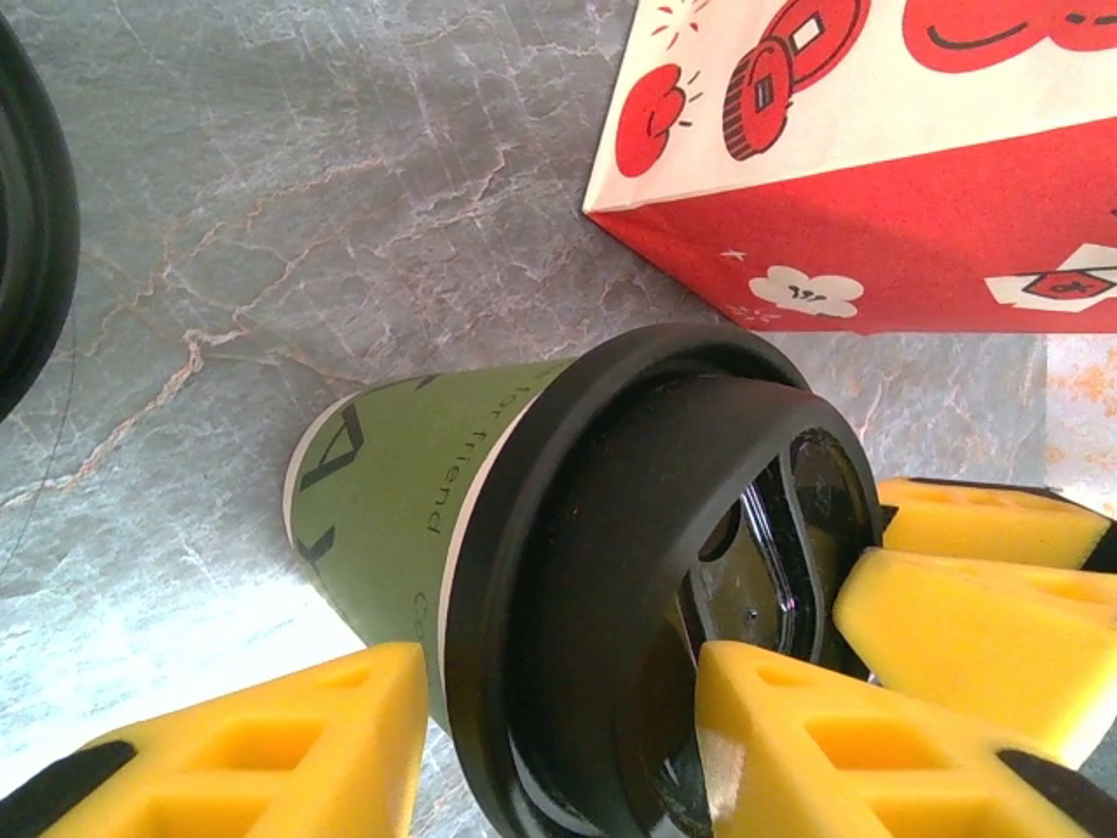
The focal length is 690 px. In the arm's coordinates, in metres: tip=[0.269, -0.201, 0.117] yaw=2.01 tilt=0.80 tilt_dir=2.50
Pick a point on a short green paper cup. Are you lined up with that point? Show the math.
Short green paper cup: pixel (404, 507)
Going straight down, the gripper lands at: (558, 674)
Error right in the image: about -0.006 m
Error up in the image: about 0.020 m
Image right, in the arm's axes = (cos(yaw), sin(yaw)) = (cos(2.01), sin(2.01)) = (-0.425, 0.905)
Image up, in the arm's axes = (-sin(yaw), cos(yaw)) = (-0.905, -0.425)
Move = error right * image right + error up * image up = -0.006 * (-0.425, 0.905) + 0.020 * (-0.905, -0.425) = (-0.016, -0.014) m
New position = tip + move = (0.269, -0.201) + (-0.016, -0.014) = (0.253, -0.215) m
Length of the move = sqrt((-0.016)^2 + (-0.014)^2) = 0.021 m
Lined up (within 0.02 m)? 0.021 >= 0.02, so no
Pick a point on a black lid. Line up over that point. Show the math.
Black lid: pixel (611, 559)
Going straight down, the gripper lands at: (558, 674)
Error right in the image: about -0.003 m
Error up in the image: about 0.019 m
Image right, in the arm's axes = (cos(yaw), sin(yaw)) = (cos(2.01), sin(2.01)) = (-0.425, 0.905)
Image up, in the arm's axes = (-sin(yaw), cos(yaw)) = (-0.905, -0.425)
Move = error right * image right + error up * image up = -0.003 * (-0.425, 0.905) + 0.019 * (-0.905, -0.425) = (-0.016, -0.011) m
New position = tip + move = (0.269, -0.201) + (-0.016, -0.011) = (0.253, -0.212) m
Length of the move = sqrt((-0.016)^2 + (-0.011)^2) = 0.019 m
Lined up before the move (within 0.02 m)? 0.019 < 0.02, so yes
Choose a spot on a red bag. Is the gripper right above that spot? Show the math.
Red bag: pixel (873, 210)
Going straight down, the gripper lands at: (558, 674)
Error right in the image: about 0.118 m
Error up in the image: about 0.076 m
Image right, in the arm's axes = (cos(yaw), sin(yaw)) = (cos(2.01), sin(2.01)) = (-0.425, 0.905)
Image up, in the arm's axes = (-sin(yaw), cos(yaw)) = (-0.905, -0.425)
Move = error right * image right + error up * image up = 0.118 * (-0.425, 0.905) + 0.076 * (-0.905, -0.425) = (-0.119, 0.074) m
New position = tip + move = (0.269, -0.201) + (-0.119, 0.074) = (0.150, -0.127) m
Length of the move = sqrt((-0.119)^2 + 0.074^2) = 0.140 m
Lined up (within 0.02 m)? 0.140 >= 0.02, so no
